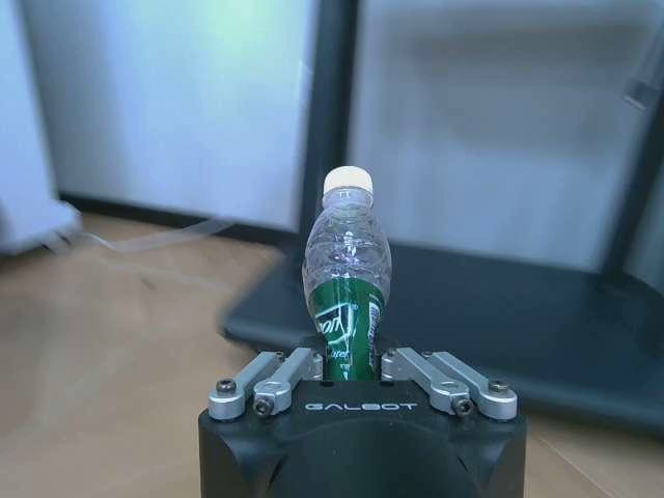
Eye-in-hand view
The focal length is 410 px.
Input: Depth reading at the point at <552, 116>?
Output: 0.760 m
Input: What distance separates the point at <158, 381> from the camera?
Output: 0.592 m
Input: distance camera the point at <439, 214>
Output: 0.888 m
